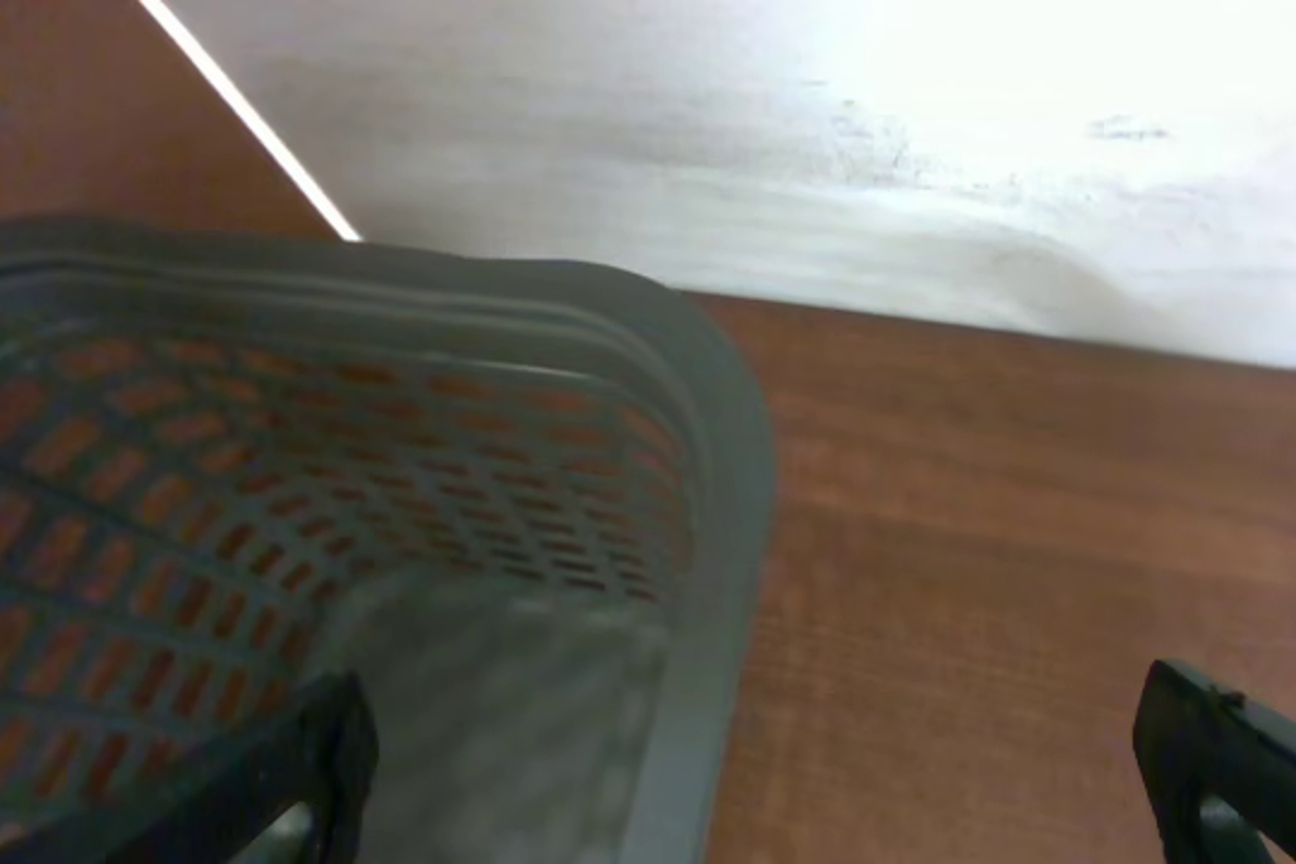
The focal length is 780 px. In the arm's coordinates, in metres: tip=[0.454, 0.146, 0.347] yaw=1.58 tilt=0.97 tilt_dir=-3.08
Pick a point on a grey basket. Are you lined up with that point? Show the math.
Grey basket: pixel (721, 481)
Where the gripper would land if it went straight down: (812, 830)
Gap right in the image ≈ -0.014 m
Gap up in the image ≈ 0.066 m
Image right, in the arm's axes = (cos(yaw), sin(yaw)) = (cos(1.58), sin(1.58)) = (-0.009, 1.000)
Image up, in the arm's axes = (-sin(yaw), cos(yaw)) = (-1.000, -0.009)
Move = gap right × image right + gap up × image up = -0.014 × (-0.009, 1.000) + 0.066 × (-1.000, -0.009) = (-0.066, -0.015) m
Target = tip + move = (0.454, 0.146) + (-0.066, -0.015) = (0.388, 0.131) m
Length of the move = √((-0.066)² + (-0.015)²) = 0.068 m
Lined up (within 0.02 m)? 0.068 ≥ 0.02, so no
